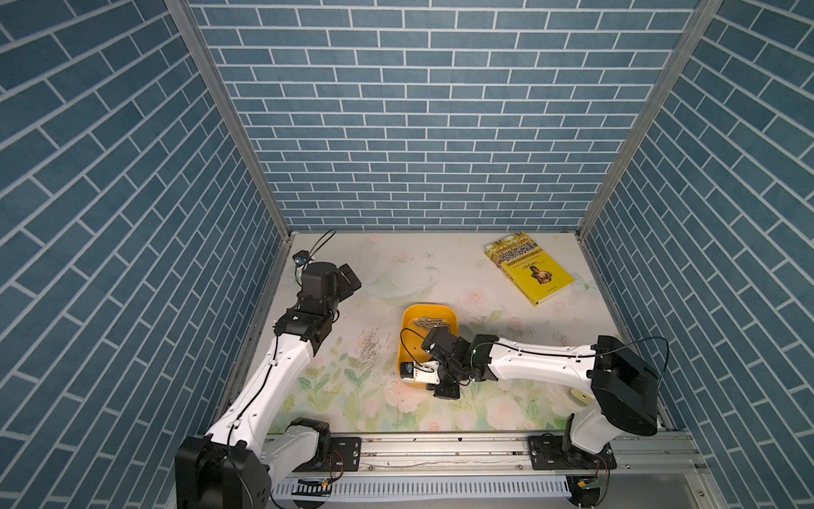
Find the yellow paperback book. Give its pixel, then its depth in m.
(540, 278), 1.054 m
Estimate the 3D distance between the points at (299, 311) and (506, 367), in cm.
40.2
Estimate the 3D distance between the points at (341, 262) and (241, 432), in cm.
76.7
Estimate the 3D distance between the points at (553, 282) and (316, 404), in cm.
81.0
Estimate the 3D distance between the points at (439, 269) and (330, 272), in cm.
56.6
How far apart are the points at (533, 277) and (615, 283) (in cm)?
29.2
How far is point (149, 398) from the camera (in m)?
0.64
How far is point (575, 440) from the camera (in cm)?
62.9
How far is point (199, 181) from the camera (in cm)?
78.3
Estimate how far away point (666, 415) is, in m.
0.86
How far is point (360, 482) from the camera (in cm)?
72.1
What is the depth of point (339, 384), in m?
0.86
